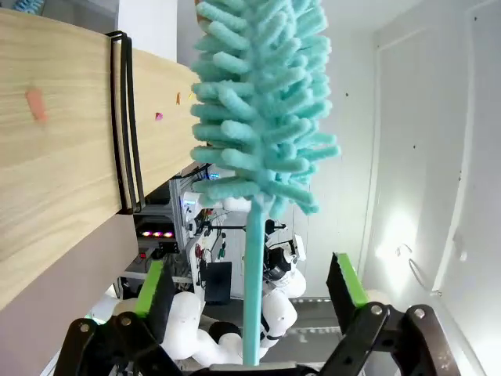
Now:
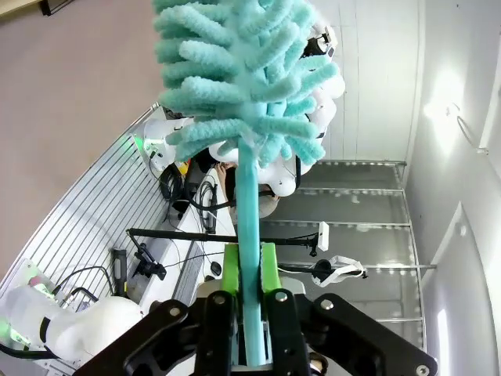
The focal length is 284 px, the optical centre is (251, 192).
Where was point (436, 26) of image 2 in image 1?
[392, 167]
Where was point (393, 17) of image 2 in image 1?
[350, 159]
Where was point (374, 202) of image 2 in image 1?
[323, 340]
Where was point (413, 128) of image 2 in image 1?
[363, 267]
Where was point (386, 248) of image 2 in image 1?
out of view
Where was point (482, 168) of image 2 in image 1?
[435, 308]
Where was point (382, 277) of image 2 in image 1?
out of view
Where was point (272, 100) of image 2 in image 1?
moved
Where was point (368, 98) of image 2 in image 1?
[318, 240]
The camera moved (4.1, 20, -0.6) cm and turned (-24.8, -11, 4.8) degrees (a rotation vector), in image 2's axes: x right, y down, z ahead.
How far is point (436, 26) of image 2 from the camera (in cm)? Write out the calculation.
Match in image 1: (392, 167)
Lens distortion: too large to triangulate
Depth ≈ 214.9 cm
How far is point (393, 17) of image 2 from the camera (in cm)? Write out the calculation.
Match in image 1: (350, 159)
Lens distortion: too large to triangulate
Depth ≈ 255.4 cm
